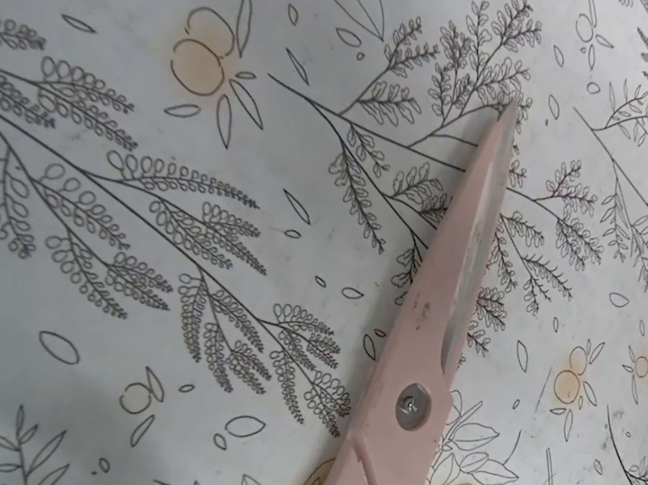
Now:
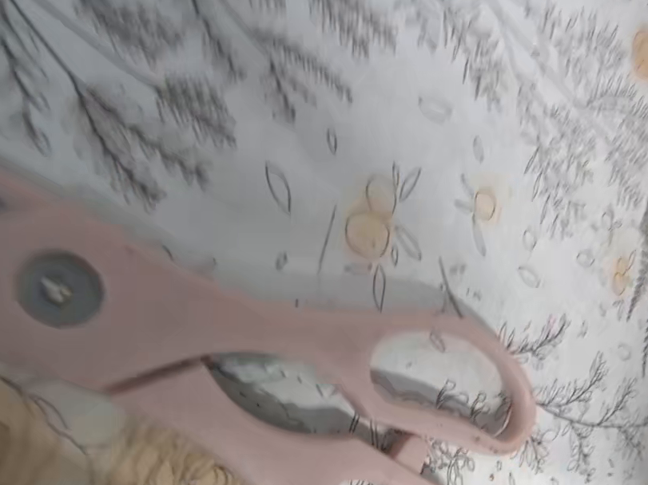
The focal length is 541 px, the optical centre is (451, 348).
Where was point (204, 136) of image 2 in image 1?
[489, 323]
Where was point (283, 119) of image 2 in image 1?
[531, 310]
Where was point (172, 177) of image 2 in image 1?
[470, 349]
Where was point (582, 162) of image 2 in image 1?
out of view
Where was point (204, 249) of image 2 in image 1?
[477, 394]
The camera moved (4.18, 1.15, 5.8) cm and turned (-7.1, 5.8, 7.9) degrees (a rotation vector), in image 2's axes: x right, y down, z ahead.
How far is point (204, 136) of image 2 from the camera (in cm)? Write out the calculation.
Match in image 1: (489, 323)
Lens distortion: small, but non-square pixels can throw off triangulation
Estimated depth ≈ 10.8 cm
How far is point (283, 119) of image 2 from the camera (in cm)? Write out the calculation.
Match in image 1: (531, 310)
Lens distortion: small, but non-square pixels can throw off triangulation
Estimated depth ≈ 11.8 cm
